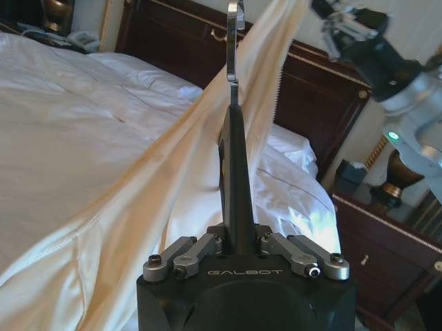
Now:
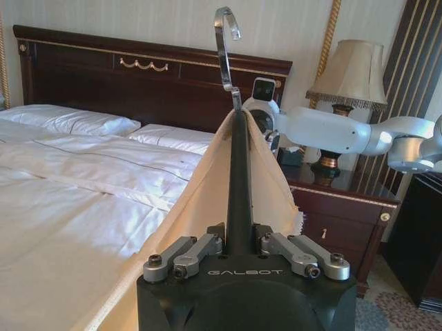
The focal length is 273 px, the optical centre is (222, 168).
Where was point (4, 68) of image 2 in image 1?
[107, 15]
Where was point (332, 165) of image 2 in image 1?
[395, 194]
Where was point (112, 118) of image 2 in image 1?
[188, 85]
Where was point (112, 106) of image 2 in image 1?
[190, 74]
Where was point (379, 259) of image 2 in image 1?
[412, 307]
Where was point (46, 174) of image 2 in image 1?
[126, 119]
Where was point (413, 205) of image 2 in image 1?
out of view
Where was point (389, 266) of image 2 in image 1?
[422, 319]
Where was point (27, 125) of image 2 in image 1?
[116, 71]
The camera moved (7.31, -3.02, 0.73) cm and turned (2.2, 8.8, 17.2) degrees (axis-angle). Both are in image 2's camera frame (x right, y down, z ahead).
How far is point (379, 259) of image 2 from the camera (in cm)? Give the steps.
Match in image 1: (412, 307)
Lens distortion: small
Without the rotation = (412, 307) rotated by (-2.2, -8.8, -17.2) degrees = (388, 254)
Shift in x = 388 - 379 = 9 px, too small to triangulate
Estimated depth ~ 191.5 cm
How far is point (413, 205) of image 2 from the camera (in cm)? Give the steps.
Match in image 1: out of view, so can't triangulate
Estimated depth ~ 173.2 cm
